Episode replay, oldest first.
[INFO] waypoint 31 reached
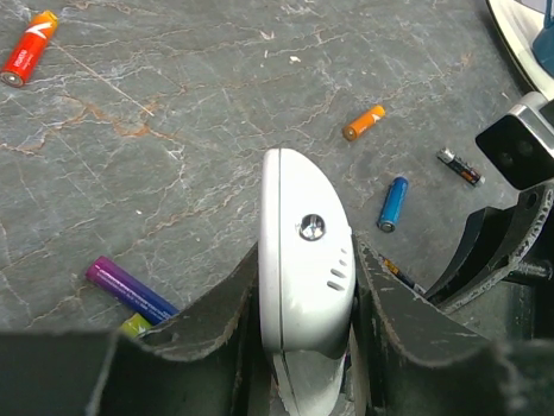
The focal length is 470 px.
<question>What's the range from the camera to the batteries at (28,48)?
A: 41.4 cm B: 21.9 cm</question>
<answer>B</answer>
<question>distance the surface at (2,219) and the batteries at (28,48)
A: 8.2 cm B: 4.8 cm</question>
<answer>A</answer>
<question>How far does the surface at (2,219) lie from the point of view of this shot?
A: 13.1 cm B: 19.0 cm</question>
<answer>B</answer>
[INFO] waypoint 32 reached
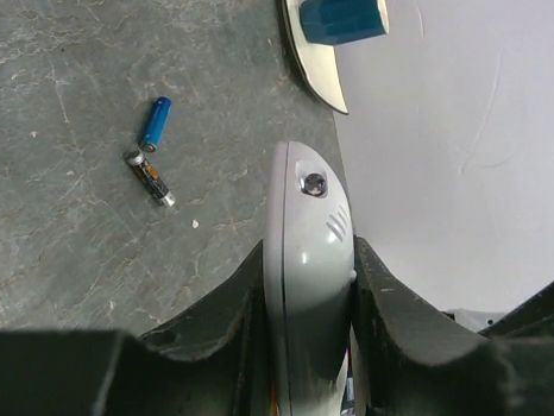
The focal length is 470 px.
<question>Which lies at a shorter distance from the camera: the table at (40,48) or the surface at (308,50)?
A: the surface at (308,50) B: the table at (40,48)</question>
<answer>B</answer>
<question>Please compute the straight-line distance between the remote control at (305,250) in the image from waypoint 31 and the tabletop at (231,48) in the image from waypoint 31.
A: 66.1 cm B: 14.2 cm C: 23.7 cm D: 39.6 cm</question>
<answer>C</answer>
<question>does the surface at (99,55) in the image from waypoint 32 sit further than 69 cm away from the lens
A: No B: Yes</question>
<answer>A</answer>
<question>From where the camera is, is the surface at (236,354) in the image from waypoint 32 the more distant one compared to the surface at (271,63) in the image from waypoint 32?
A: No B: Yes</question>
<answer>A</answer>
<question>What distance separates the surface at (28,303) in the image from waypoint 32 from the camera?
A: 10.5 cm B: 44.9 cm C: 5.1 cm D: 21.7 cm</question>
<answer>D</answer>
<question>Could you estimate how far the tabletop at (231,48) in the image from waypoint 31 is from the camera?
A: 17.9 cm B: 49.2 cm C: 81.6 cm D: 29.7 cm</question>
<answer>D</answer>
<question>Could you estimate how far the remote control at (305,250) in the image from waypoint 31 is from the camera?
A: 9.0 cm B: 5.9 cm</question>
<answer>A</answer>
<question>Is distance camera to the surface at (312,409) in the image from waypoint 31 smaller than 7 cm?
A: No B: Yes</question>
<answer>A</answer>
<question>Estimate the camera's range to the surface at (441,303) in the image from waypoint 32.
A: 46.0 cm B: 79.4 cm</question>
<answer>B</answer>
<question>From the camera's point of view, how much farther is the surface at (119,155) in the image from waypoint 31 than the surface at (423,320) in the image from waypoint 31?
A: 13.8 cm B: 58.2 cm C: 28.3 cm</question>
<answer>A</answer>
